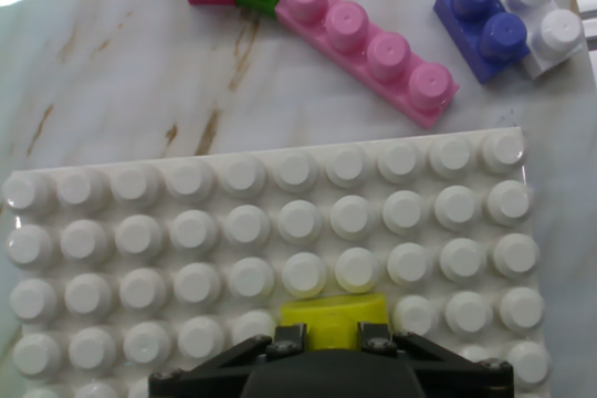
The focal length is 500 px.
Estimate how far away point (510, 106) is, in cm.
34.0
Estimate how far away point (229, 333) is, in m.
0.30
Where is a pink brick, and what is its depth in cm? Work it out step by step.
Location: (411, 82)
Opposite edges: (350, 72), (380, 30)
Apparent size = √((380 − 350)² + (72 − 30)²) = 52 px
Real size ≈ 3.4 cm
Distance = focal length × real size / apparent size = 500 × 3.4 / 52 = 32.7 cm
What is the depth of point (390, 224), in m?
0.29
